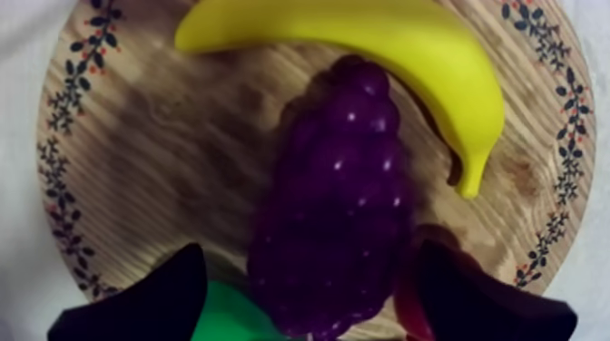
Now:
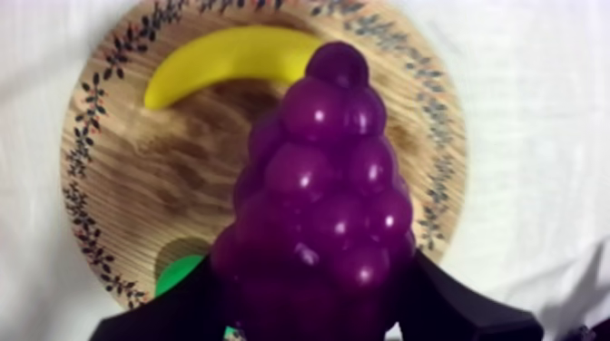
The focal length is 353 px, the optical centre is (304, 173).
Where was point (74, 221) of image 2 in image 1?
[48, 192]
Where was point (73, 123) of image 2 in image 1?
[66, 53]
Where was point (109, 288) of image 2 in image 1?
[82, 287]
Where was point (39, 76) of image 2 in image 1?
out of view
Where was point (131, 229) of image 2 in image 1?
[123, 221]
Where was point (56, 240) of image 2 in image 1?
[25, 208]
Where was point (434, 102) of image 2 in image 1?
[572, 146]
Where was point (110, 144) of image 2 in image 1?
[114, 94]
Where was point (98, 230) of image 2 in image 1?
[77, 212]
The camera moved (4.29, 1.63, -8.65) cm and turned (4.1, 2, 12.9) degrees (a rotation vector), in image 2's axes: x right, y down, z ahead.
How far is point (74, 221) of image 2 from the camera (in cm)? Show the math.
Match in image 1: (48, 192)
Lens distortion: too large to triangulate
Depth by eye: about 24.1 cm
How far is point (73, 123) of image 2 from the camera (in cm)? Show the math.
Match in image 1: (66, 53)
Lens distortion: too large to triangulate
Depth by eye: about 22.4 cm
